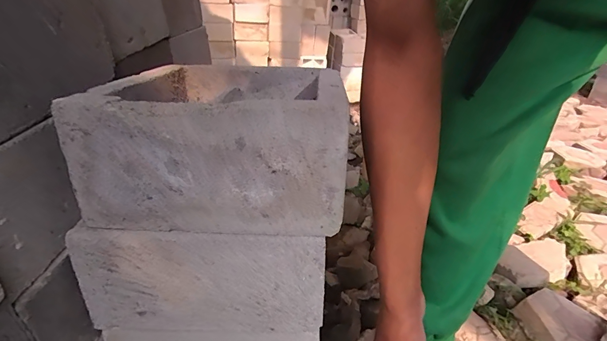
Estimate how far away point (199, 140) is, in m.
0.27
